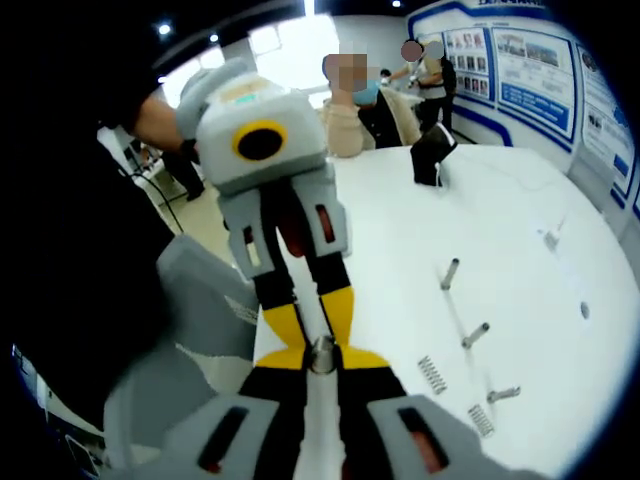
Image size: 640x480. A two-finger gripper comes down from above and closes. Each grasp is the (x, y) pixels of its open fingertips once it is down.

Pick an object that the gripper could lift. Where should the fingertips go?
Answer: [[456, 336], [492, 335]]

